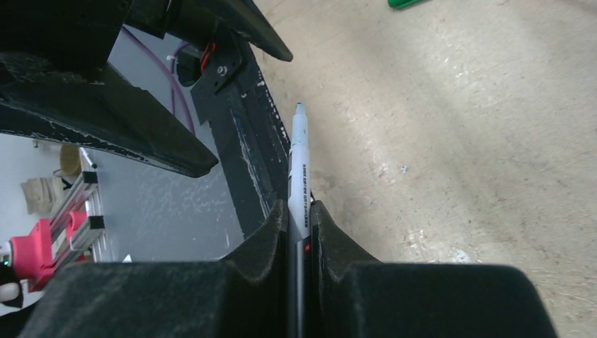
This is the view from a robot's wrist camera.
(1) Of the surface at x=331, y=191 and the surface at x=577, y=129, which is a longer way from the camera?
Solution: The surface at x=331, y=191 is more distant.
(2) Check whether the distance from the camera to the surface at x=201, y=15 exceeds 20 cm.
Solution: Yes.
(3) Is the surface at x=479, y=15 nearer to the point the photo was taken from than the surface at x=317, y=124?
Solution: Yes.
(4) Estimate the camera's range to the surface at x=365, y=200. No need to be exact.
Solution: It's roughly 28 cm from the lens.
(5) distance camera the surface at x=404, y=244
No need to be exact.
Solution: That's 26 cm.
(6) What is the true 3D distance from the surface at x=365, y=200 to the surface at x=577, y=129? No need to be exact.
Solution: Around 16 cm.
